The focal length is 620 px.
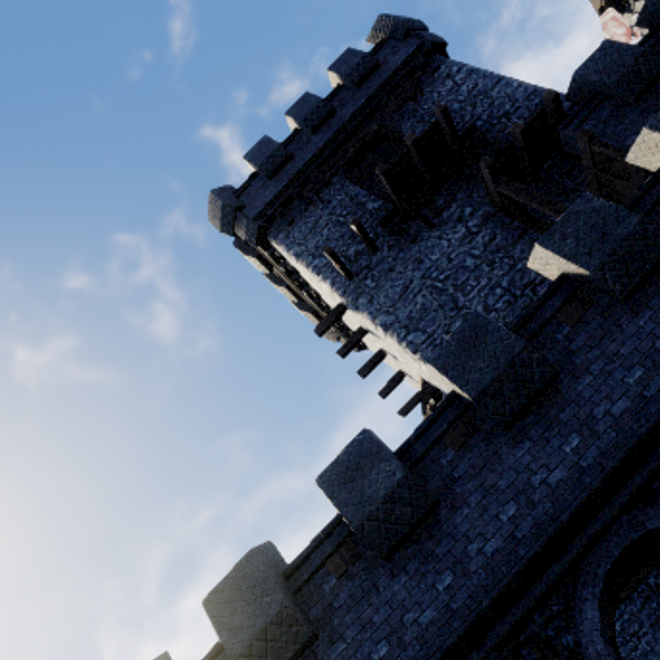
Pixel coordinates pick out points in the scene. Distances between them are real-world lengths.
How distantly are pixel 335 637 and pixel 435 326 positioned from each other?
32.2 ft

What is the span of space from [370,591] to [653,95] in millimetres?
13815

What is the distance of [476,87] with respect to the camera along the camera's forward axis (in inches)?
864

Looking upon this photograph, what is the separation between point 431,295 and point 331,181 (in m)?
6.93

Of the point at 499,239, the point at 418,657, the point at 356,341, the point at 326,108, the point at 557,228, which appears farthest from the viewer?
the point at 326,108

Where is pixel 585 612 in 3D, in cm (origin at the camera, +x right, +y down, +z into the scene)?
(373, 410, 959)

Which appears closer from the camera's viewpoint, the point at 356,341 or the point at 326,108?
the point at 356,341

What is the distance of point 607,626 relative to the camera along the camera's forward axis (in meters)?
10.1

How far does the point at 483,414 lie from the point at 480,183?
1098 cm

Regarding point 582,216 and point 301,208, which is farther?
point 301,208

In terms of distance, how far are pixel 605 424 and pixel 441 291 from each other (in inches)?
354

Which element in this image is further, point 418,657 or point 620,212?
point 620,212

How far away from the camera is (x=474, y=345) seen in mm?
11252

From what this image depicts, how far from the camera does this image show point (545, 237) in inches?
456

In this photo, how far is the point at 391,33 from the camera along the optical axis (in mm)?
24587

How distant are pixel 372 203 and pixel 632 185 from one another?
8.23 metres

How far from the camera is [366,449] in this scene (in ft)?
37.0

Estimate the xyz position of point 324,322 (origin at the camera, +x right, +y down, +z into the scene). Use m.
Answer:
(-0.22, -0.35, 21.15)

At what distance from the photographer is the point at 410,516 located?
1060 centimetres

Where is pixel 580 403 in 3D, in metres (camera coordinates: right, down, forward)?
(4.10, 1.15, 10.54)

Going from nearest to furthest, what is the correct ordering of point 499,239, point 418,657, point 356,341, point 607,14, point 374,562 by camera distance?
1. point 418,657
2. point 374,562
3. point 499,239
4. point 356,341
5. point 607,14

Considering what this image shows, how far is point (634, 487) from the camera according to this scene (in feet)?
31.9

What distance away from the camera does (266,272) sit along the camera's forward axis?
26.8 m
